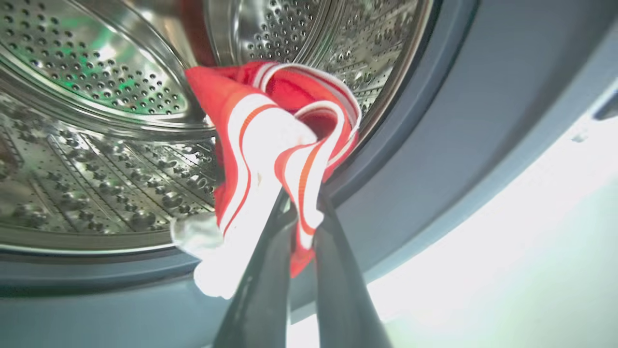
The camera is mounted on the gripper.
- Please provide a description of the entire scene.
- A gripper with dark jaws holds a crumpled red and white striped cloth at the opening of a washing machine. The shiny metal drum behind it is covered with small holes and raised bumps. A grey rim surrounds the opening, and a bright, pale area is visible at the lower right.
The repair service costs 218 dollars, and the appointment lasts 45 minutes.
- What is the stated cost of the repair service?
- 218 dollars
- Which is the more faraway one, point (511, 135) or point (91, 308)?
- point (91, 308)
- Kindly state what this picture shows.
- The picture shows a gripper holding a piece of striped fabric in front of a perforated metal drum.
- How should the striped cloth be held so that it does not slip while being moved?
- Grip several folds firmly together.
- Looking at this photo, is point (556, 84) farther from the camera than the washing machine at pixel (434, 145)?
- no
